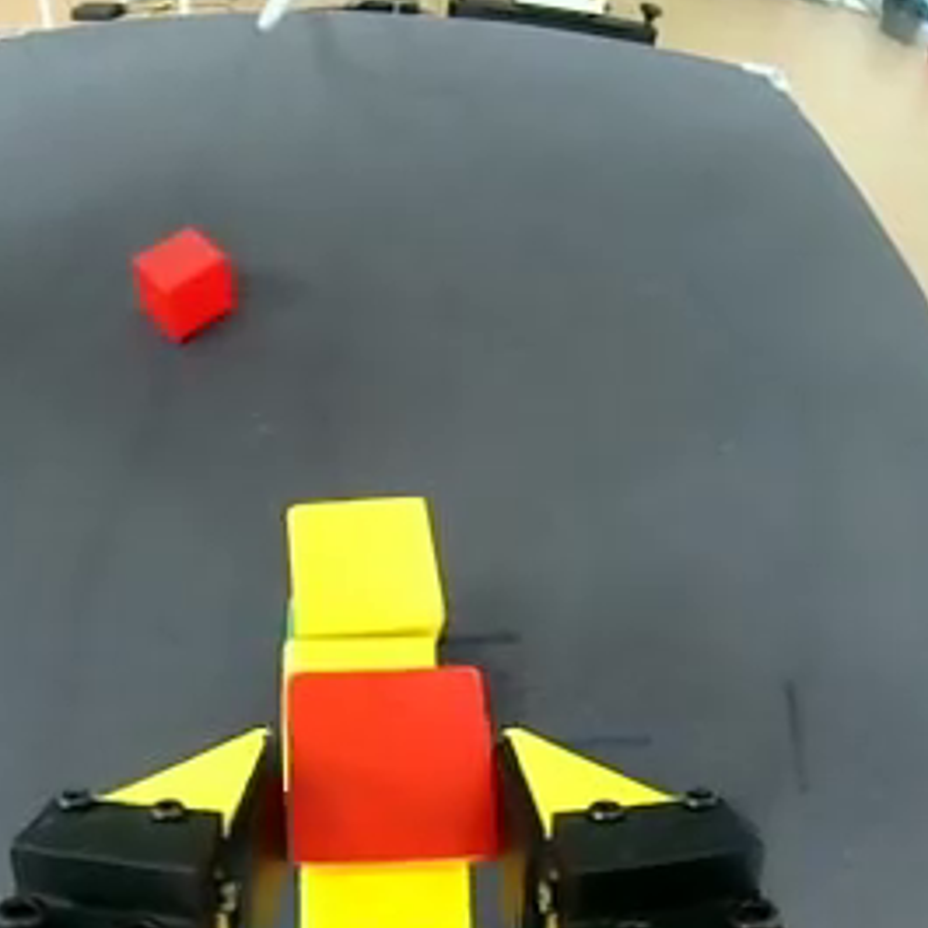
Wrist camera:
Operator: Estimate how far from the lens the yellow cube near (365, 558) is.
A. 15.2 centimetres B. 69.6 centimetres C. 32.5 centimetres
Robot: A. 15.2 centimetres
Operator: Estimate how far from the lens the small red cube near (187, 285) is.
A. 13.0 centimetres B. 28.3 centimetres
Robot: B. 28.3 centimetres
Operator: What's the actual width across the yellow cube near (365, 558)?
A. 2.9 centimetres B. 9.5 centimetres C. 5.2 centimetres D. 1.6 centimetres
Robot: A. 2.9 centimetres
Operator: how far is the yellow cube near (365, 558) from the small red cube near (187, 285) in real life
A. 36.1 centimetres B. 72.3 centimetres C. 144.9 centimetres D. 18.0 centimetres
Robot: D. 18.0 centimetres
